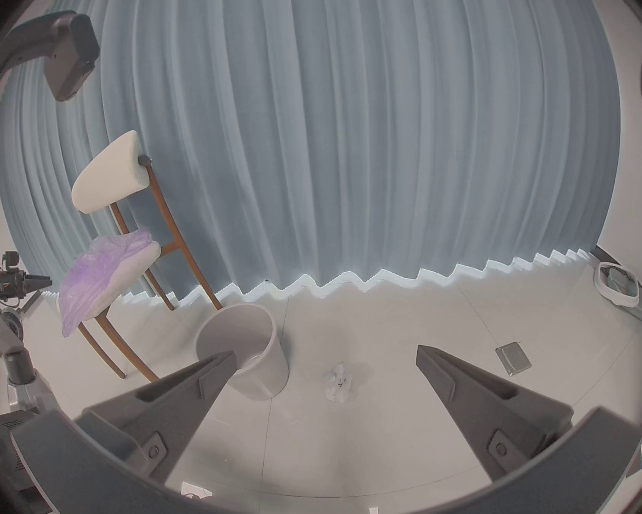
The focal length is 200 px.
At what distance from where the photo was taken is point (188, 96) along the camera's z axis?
1.644 ft

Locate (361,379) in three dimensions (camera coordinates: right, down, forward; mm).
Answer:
(135, 420, 601)

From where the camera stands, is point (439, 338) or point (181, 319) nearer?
point (439, 338)

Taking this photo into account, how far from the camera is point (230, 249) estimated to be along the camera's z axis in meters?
0.881

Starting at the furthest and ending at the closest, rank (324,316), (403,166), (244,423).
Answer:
(324,316), (403,166), (244,423)

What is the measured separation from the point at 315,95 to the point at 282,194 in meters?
0.393

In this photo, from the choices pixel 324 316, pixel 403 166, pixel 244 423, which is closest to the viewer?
pixel 244 423

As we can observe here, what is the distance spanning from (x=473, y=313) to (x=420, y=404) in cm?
51.0

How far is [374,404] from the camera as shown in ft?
1.691

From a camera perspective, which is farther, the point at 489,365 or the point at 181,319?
the point at 181,319

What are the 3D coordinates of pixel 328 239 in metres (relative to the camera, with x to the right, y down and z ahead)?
(0.031, -0.077, 0.872)

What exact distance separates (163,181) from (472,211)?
4.410 feet

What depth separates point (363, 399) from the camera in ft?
1.764

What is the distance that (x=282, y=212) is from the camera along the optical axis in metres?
0.830

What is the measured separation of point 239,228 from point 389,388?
2.900ft

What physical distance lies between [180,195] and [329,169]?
25.72 inches

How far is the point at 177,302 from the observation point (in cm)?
105.4

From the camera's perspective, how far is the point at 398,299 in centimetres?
92.3

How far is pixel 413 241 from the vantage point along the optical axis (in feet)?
2.746

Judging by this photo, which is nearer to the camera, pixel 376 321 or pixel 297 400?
pixel 297 400

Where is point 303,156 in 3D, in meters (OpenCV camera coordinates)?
(-0.061, -0.347, 0.639)

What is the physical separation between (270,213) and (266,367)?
0.581 meters

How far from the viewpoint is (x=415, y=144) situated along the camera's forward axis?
0.594m
